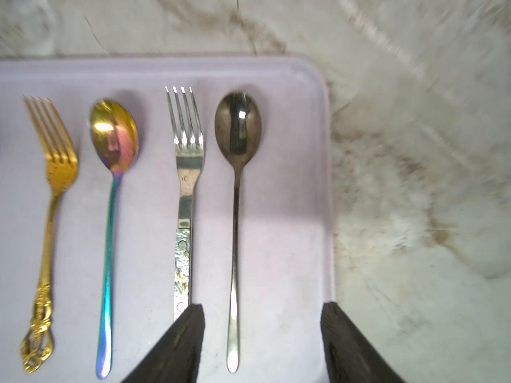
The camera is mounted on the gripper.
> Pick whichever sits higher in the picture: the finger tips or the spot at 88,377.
the finger tips
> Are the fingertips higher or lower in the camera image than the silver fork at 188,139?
lower
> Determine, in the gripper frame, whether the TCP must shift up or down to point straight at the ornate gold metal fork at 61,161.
up
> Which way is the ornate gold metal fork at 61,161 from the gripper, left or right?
left
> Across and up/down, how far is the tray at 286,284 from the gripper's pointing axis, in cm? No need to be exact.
2 cm right; 6 cm down
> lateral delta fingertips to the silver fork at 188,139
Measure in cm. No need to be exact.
7 cm left
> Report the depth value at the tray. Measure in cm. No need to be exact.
18 cm
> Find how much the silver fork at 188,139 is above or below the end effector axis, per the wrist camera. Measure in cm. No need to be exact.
4 cm up
